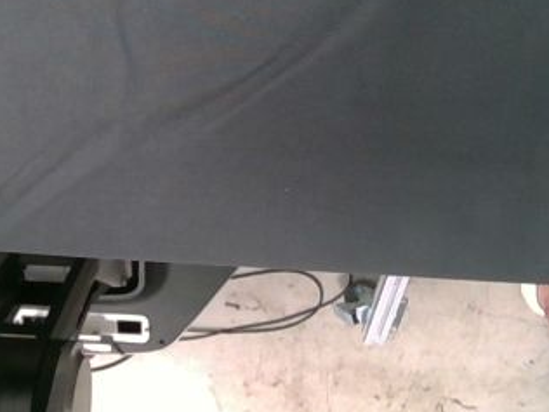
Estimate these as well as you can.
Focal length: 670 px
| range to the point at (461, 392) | 1746 mm |
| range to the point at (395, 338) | 1626 mm |
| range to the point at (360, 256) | 277 mm |
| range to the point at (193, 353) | 1626 mm |
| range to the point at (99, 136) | 240 mm |
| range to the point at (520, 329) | 1628 mm |
